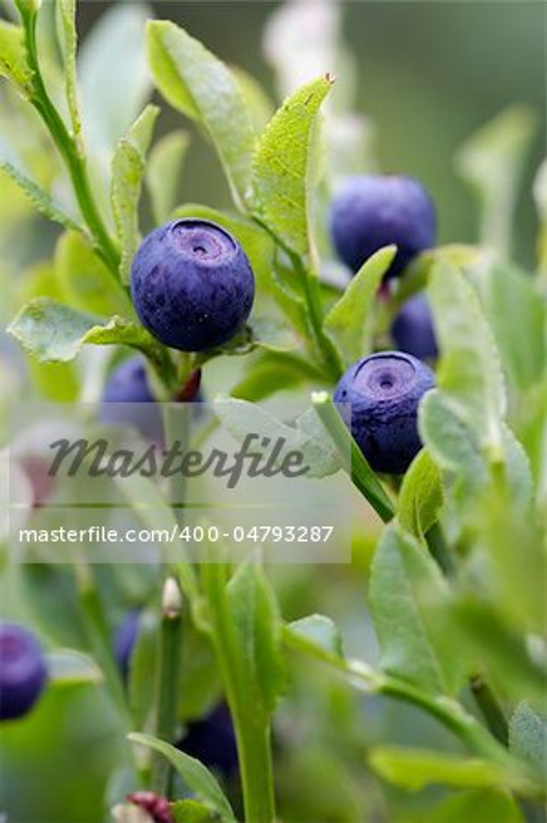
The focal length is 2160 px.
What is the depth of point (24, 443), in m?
0.176
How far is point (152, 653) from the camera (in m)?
0.156
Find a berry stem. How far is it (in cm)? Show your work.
Pixel: (68, 154)
Edges: (22, 19), (117, 280)
Apparent size = sqrt((117 - 22)**2 + (280 - 19)**2) = 278 px
Real size ~ 1.8 cm
Depth = focal length * real size / apparent size = 2160 * 1.8 / 278 = 14.0 cm
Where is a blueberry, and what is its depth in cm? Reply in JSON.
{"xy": [193, 284], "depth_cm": 13.8}
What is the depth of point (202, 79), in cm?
15.1
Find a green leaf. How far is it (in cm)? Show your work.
Pixel: (467, 359)
Edges: (443, 264), (494, 458)
Apparent size = sqrt((494 - 443)**2 + (458 - 264)**2) = 201 px
Real size ~ 1.1 cm
Depth = focal length * real size / apparent size = 2160 * 1.1 / 201 = 11.8 cm
